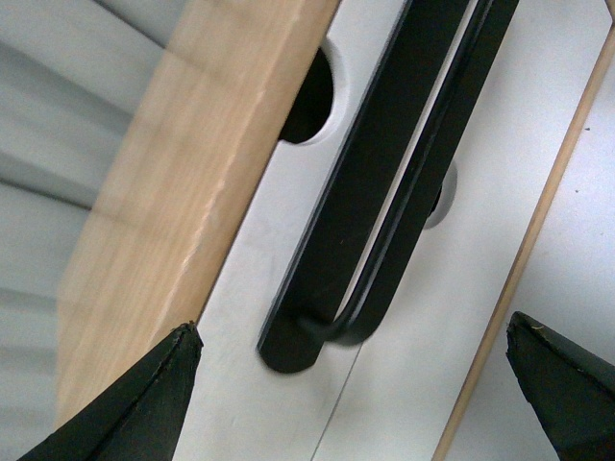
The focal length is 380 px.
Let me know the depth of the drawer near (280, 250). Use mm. Its depth is about 137 mm.
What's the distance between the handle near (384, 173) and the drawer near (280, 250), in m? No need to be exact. About 0.05 m.
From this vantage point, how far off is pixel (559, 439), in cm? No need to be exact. Around 8 cm.
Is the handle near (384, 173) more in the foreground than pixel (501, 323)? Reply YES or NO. YES
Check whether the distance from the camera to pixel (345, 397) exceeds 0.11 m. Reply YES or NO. YES
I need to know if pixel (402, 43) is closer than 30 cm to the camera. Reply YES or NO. YES
